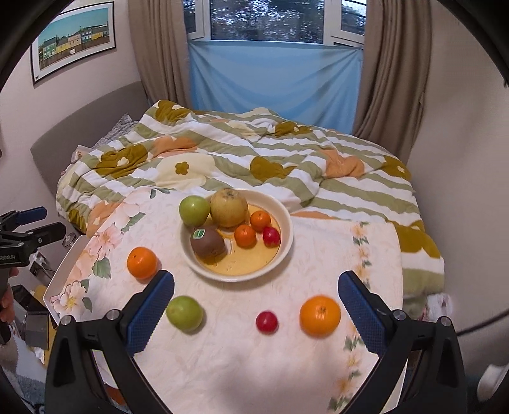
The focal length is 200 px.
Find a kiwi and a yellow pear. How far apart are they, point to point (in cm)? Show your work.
Kiwi: pixel (207, 242), depth ≈ 30.0 cm
Yellow pear: pixel (228, 207), depth ≈ 33.3 cm
Gap in the image plane ≈ 6.4 cm
Depth gap = 33.3 − 30.0 = 3.3 cm
Distance = √(gap in the image plane² + depth gap²) = √(6.4² + 3.3²) = 7.2 cm
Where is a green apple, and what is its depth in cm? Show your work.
Position in the image: (194, 210)
Edges: (178, 211), (210, 211)
Span in pixels = 210 − 178 = 32 px
True span ≈ 5.5 cm
Distance from the camera = focal length × true span ÷ span in pixels = 200 × 5.5 ÷ 32 = 34.4 cm
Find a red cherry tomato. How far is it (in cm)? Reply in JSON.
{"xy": [267, 321], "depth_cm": 23.7}
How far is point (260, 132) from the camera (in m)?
1.040
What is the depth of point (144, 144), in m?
0.898
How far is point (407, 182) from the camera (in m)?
0.739
